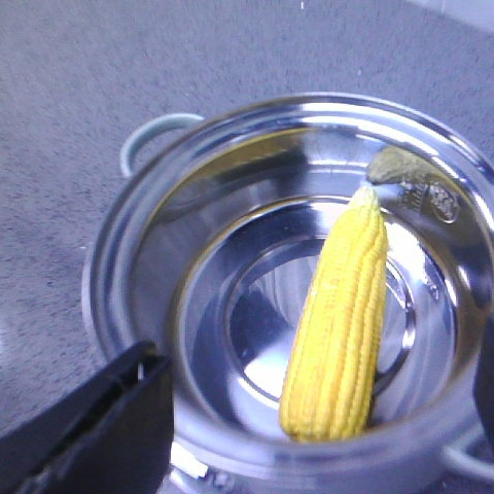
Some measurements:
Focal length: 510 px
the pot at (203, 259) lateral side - Left.
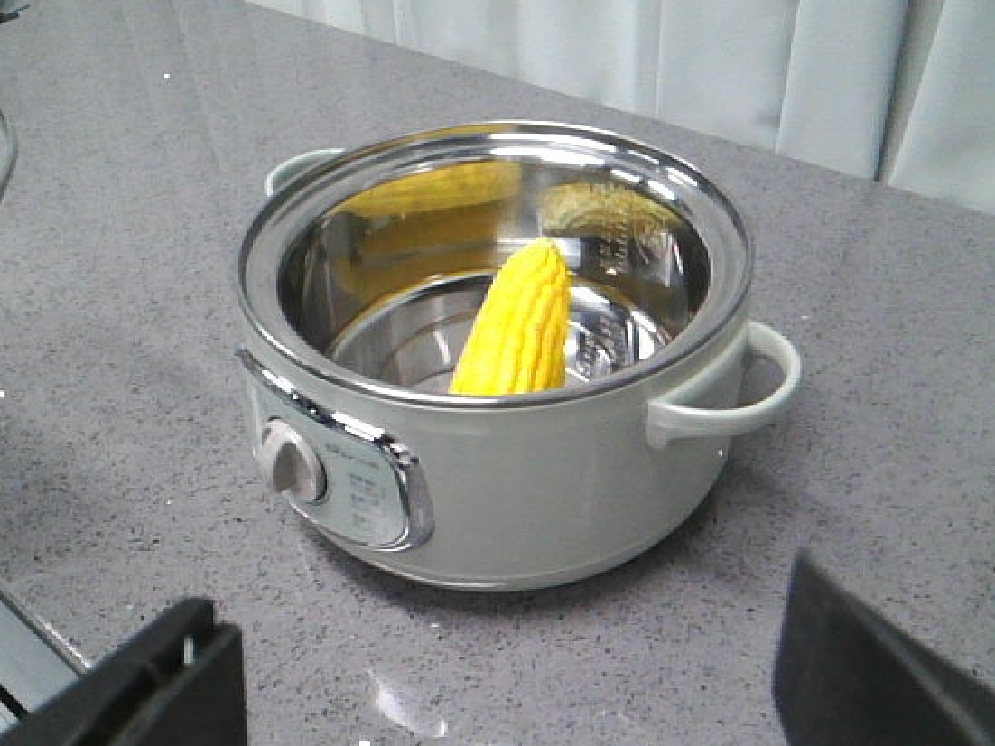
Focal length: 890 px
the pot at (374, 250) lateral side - Left.
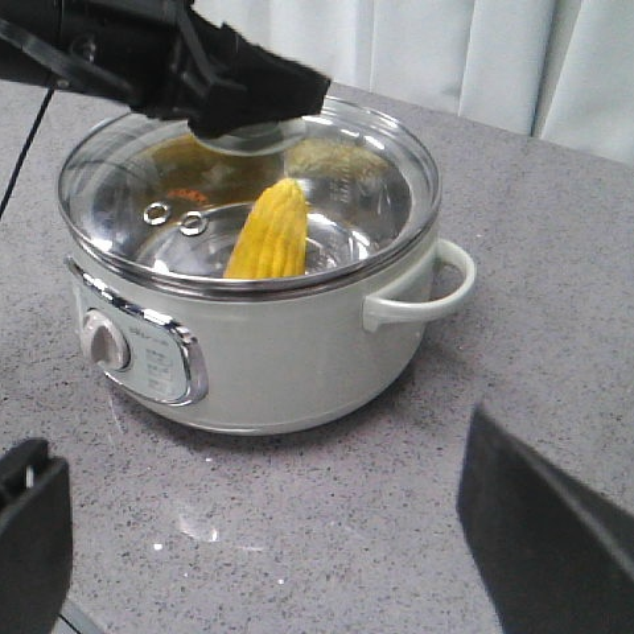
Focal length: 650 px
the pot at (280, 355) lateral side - Right.
